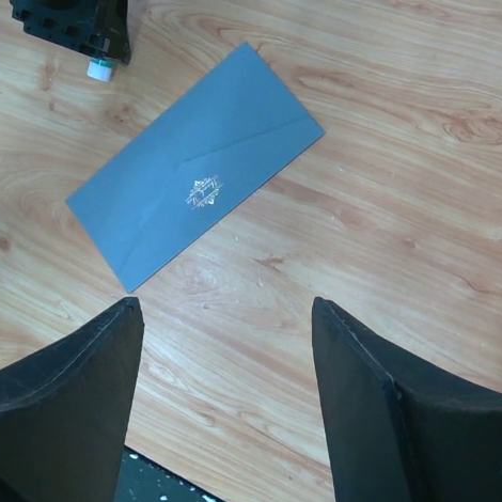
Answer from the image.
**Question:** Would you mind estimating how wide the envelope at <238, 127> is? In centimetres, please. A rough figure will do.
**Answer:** Around 11 centimeters, I'd say.

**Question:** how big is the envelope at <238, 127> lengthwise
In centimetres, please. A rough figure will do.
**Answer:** Looks like 22 centimeters.

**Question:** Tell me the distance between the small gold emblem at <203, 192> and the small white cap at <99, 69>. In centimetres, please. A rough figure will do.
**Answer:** Just about 15 centimeters.

